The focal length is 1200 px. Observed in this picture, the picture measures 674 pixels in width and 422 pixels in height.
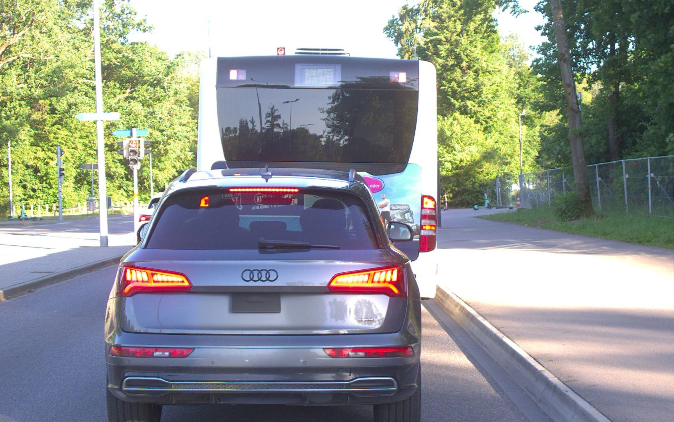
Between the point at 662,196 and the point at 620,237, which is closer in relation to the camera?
the point at 620,237

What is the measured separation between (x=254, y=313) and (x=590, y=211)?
1317 inches

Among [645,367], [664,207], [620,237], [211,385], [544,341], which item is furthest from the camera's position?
[664,207]

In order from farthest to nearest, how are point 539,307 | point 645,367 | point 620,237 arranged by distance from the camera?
point 620,237 > point 539,307 > point 645,367

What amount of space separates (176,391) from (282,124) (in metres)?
6.13

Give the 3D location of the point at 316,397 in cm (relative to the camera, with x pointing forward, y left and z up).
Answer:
(645, 10, -102)

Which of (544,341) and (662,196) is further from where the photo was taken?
(662,196)

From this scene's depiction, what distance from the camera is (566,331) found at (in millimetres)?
11386

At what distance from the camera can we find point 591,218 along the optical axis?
126 feet

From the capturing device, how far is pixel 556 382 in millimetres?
8560

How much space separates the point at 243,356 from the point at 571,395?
2616 millimetres

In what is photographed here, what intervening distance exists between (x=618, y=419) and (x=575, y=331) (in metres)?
4.18

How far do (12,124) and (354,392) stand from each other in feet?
213

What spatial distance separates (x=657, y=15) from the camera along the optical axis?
39305 mm

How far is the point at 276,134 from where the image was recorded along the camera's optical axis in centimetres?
1234

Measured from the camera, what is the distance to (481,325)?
12.7 m

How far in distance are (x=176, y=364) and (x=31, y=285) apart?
12241 mm

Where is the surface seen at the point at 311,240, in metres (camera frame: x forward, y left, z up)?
(7.16, 0.14, -0.20)

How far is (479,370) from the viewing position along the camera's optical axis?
34.0ft

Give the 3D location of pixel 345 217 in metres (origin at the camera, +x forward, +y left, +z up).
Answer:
(6.84, -0.06, -0.06)

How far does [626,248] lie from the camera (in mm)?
24639

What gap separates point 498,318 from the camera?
41.8 feet

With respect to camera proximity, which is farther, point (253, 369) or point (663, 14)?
point (663, 14)
